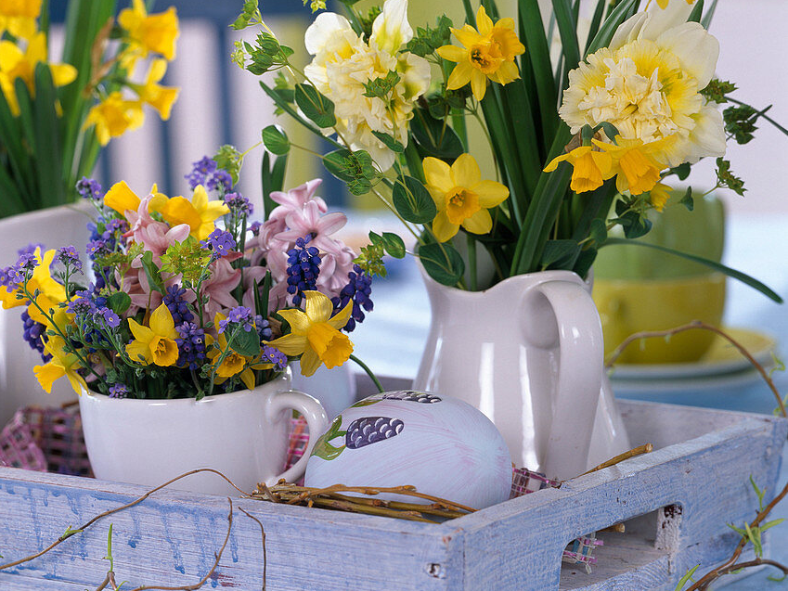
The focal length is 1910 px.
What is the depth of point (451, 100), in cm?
91.7
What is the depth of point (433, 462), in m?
0.86
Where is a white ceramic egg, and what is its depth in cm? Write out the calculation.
Position in the image: (416, 450)
Edges: (317, 442), (510, 458)
Size in the image = √((510 - 317)² + (458 - 442)²) = 194 px
True size ≈ 8.8 cm
Distance = focal length · true size / size in the image = 1910 · 8.8 / 194 = 86.6 cm
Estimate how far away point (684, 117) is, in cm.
87.2
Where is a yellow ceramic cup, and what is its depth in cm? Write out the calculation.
Position in the image: (659, 316)
Edges: (600, 321), (723, 310)
Size in the image = √((723 - 600)² + (321 - 310)²) = 123 px
True size ≈ 7.9 cm
Distance = focal length · true size / size in the image = 1910 · 7.9 / 123 = 122.7 cm
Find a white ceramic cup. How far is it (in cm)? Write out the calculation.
Position in the image: (200, 438)
Edges: (85, 442), (327, 428)
Size in the image = √((327 - 85)² + (442 - 428)²) = 242 px
True size ≈ 11.6 cm
Distance = focal length · true size / size in the image = 1910 · 11.6 / 242 = 91.6 cm
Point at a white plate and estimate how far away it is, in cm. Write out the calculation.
Position in the image: (709, 362)
Edges: (613, 379), (775, 348)
Size in the image = √((775 - 613)² + (379 - 348)²) = 165 px
True size ≈ 10.7 cm
Distance = focal length · true size / size in the image = 1910 · 10.7 / 165 = 123.9 cm
